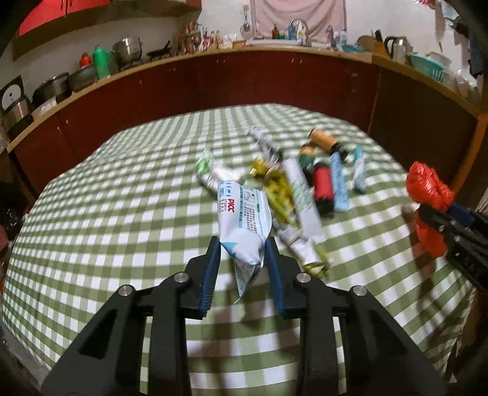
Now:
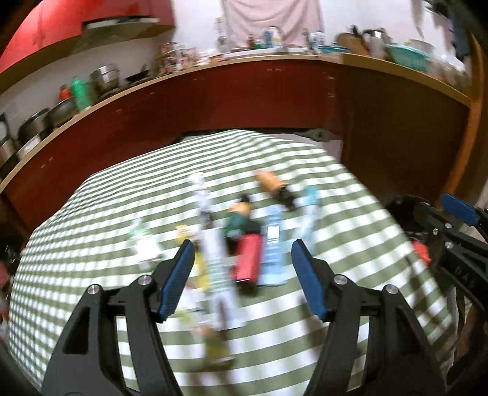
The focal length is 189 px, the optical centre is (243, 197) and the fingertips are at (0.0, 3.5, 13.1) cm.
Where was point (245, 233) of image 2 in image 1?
[318, 168]
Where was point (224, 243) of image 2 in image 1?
[302, 174]
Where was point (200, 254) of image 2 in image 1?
[286, 179]
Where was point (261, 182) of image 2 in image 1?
[316, 138]
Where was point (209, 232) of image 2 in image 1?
[290, 162]
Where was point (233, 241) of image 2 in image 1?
[309, 173]
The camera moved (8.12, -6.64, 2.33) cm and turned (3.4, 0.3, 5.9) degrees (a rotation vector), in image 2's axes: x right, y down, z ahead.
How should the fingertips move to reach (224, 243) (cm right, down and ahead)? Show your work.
Same point in image 1: (302, 174)
Lens distortion: small
Without the rotation = (302, 174) rotated by (-3.4, -0.3, -5.9) degrees = (298, 179)
Shift in x = 298 - 224 = 74 px
Pixels from centre = 298 - 243 = 55 px
Depth = (focal length * move right - pixels from centre * move ahead) / shift = (189 * 8.12 - 55 * 2.33) / 74 = (1534.68 - 128.15) / 74 = 1406.53 / 74 = 19.0 cm
Right of the camera ~ -1.9 cm
Down from the camera ~ 4.8 cm
From the fingertips = (right, down, depth) - fingertips = (-1.9, 4.8, 19.0) - (0.0, 3.5, 13.1) = (-1.9, 1.3, 5.9) cm
Would the fingertips close on that exact spot? no
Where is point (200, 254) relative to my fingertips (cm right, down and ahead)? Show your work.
Same point in image 1: (286, 179)
Lens distortion: small
Without the rotation = (286, 179) rotated by (-3.4, -0.3, -5.9) degrees = (283, 186)
Shift in x = 283 - 200 = 83 px
Pixels from centre = 283 - 243 = 40 px
Depth = (focal length * move right - pixels from centre * move ahead) / shift = (189 * 8.12 - 40 * 2.33) / 83 = (1534.68 - 93.2) / 83 = 1441.48 / 83 = 17.4 cm
Right of the camera ~ -4.1 cm
Down from the camera ~ 5.5 cm
From the fingertips = (right, down, depth) - fingertips = (-4.1, 5.5, 17.4) - (0.0, 3.5, 13.1) = (-4.1, 2.0, 4.3) cm
Would the fingertips close on that exact spot? no
